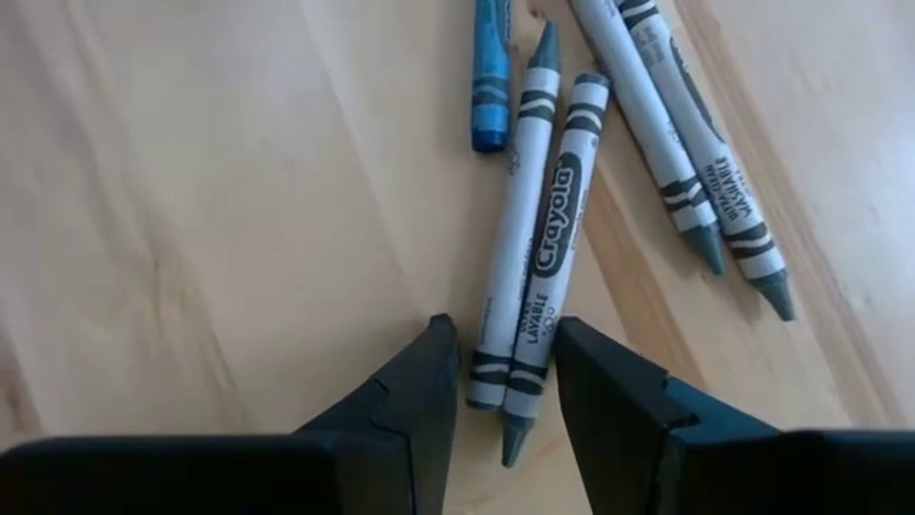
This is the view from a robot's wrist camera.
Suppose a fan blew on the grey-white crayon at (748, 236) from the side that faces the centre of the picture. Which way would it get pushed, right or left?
right
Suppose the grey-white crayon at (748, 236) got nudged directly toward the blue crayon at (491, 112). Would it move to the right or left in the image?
left
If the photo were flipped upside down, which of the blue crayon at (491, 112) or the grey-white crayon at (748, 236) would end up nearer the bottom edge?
the blue crayon
